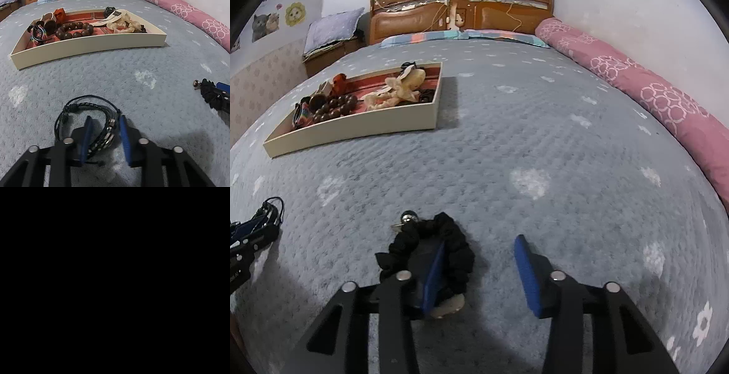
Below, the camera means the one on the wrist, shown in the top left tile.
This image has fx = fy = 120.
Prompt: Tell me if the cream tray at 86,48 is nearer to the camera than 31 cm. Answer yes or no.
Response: Yes

